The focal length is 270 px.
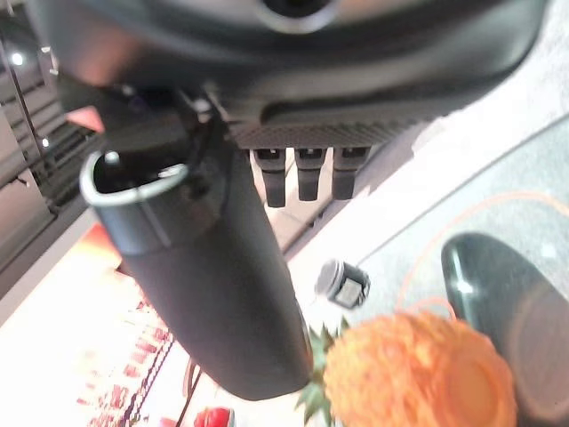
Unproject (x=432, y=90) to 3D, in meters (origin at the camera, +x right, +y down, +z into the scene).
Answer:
(0.025, -0.022, 0.045)

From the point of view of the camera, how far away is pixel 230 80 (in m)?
0.04

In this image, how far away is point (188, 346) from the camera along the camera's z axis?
2.48 inches

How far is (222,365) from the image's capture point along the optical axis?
0.07 m

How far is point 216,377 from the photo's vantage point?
0.07m

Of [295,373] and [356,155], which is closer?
[295,373]

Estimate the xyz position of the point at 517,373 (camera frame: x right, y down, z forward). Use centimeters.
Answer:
(14.4, 9.3, 16.1)

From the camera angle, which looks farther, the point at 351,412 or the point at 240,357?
the point at 351,412

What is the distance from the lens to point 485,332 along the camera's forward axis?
0.19m

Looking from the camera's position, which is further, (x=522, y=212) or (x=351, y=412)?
(x=522, y=212)

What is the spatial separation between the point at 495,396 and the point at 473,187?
8.04 inches

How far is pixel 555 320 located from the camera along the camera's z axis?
0.15 m

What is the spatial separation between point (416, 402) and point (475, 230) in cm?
18.1

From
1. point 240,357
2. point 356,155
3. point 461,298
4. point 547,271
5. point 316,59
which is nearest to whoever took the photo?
point 316,59

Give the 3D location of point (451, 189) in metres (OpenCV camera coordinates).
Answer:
(0.187, -0.036, 0.296)

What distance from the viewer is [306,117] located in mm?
51

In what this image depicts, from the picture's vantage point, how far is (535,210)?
0.628ft

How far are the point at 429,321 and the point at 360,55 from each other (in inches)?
5.63

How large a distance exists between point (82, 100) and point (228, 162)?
2.5 cm

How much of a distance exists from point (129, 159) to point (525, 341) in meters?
0.23

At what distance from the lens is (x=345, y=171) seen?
143 mm

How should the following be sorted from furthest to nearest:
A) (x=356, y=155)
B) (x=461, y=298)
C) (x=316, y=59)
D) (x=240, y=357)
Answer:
(x=461, y=298) → (x=356, y=155) → (x=240, y=357) → (x=316, y=59)

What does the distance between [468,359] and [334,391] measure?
0.275 feet
